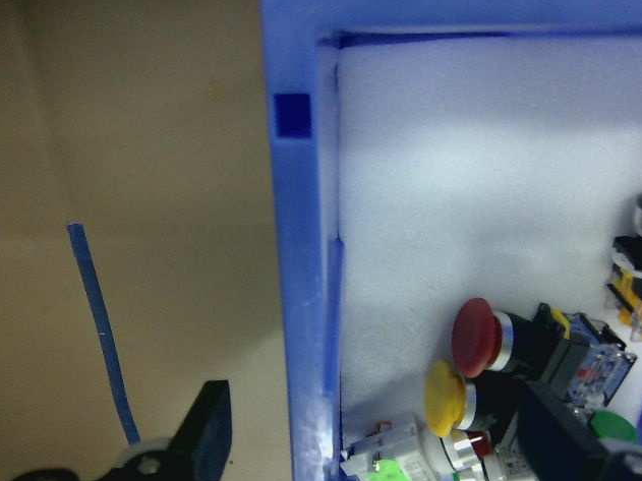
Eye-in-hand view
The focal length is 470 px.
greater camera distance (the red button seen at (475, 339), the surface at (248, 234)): The surface at (248, 234)
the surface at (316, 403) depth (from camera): 14.1 centimeters
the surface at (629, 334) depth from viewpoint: 23.0 centimeters
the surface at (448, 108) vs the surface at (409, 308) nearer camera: The surface at (448, 108)
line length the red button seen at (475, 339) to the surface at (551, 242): 6.1 centimeters
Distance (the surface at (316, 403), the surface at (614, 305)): 17.2 centimeters
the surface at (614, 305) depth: 23.1 centimeters
